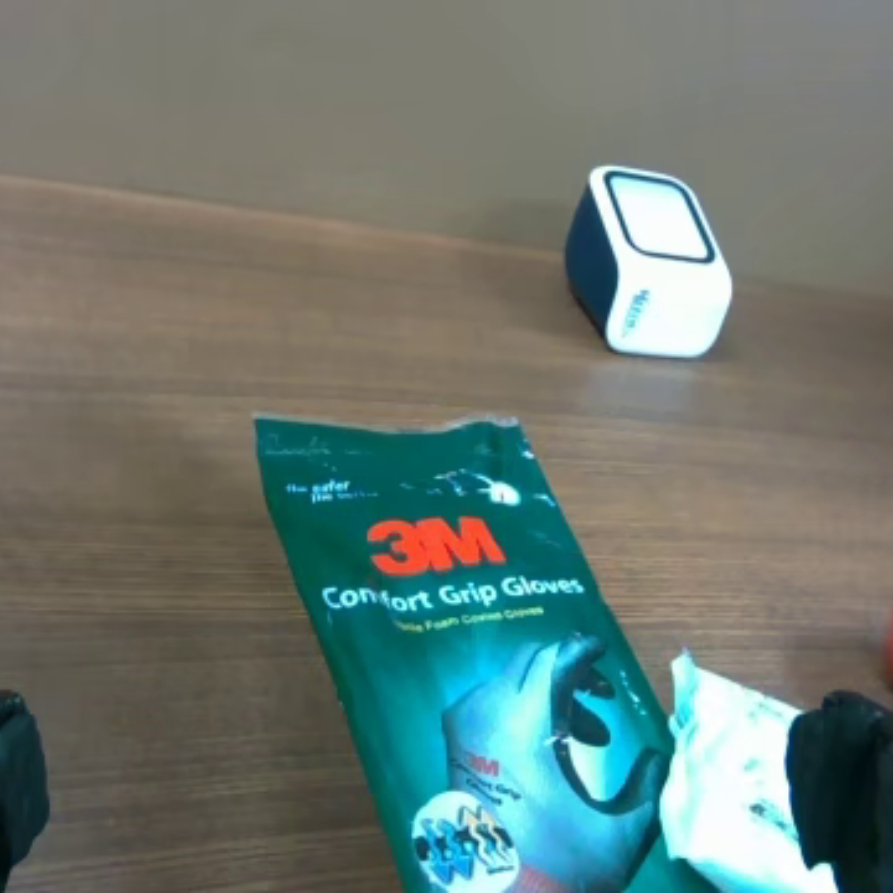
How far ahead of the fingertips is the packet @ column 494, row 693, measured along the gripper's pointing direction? 14.5 cm
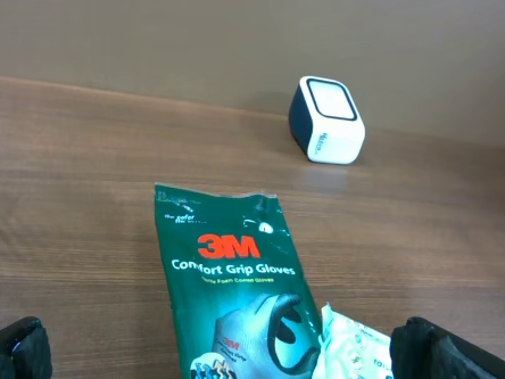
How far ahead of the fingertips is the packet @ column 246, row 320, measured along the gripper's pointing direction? 14.1 cm
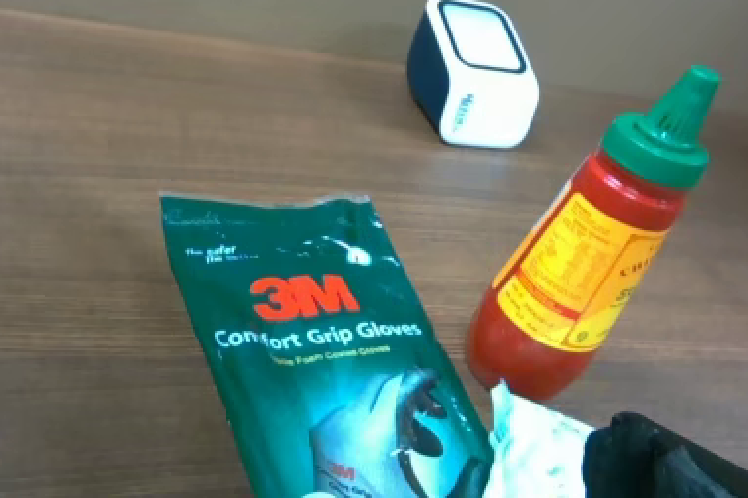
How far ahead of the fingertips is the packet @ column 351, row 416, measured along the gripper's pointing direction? 14.4 cm
